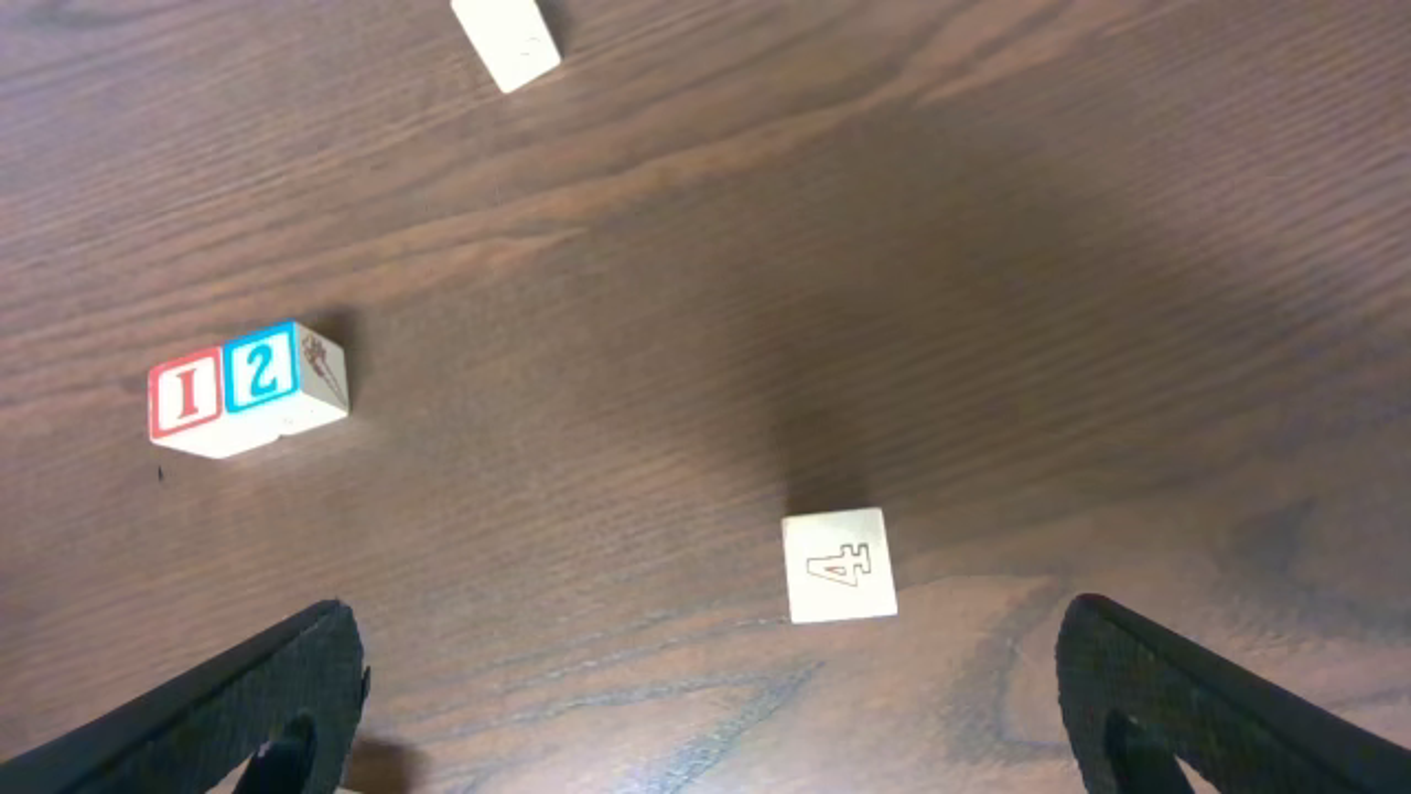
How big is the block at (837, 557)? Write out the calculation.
Physical size ≈ 2.9 cm
Edge pixels: (832, 512), (844, 617)
Apparent size = √((844 - 832)² + (617 - 512)²) = 106 px
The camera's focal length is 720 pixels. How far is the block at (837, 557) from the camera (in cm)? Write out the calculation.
Distance from the camera = focal length · physical size / apparent size = 720 · 2.9 / 106 = 19.7 cm
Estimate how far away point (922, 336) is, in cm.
25.1
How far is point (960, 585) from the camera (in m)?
0.225
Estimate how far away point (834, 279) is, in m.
0.263
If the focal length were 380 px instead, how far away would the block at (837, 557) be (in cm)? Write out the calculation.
Distance from the camera = focal length · physical size / apparent size = 380 · 2.9 / 106 = 10.4 cm
